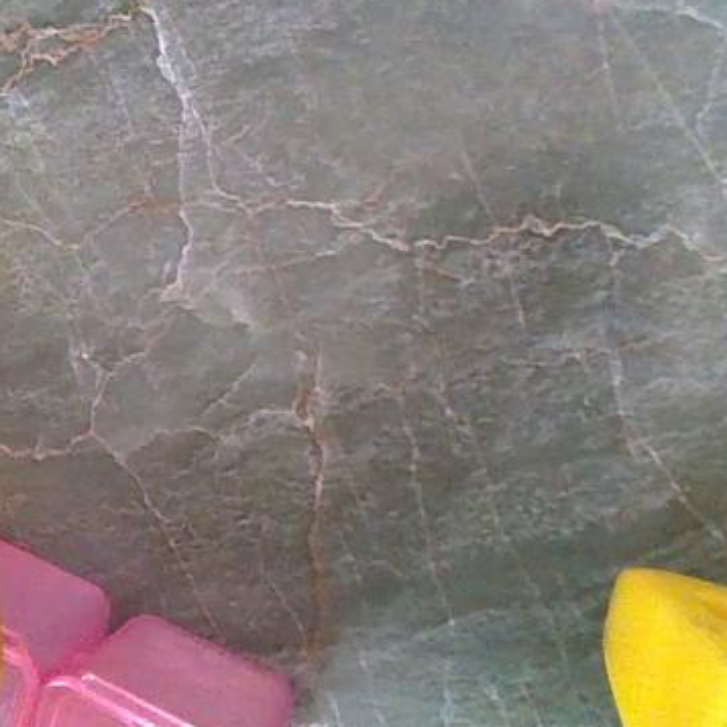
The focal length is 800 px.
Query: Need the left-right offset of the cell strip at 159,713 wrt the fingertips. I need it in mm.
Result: 17 left
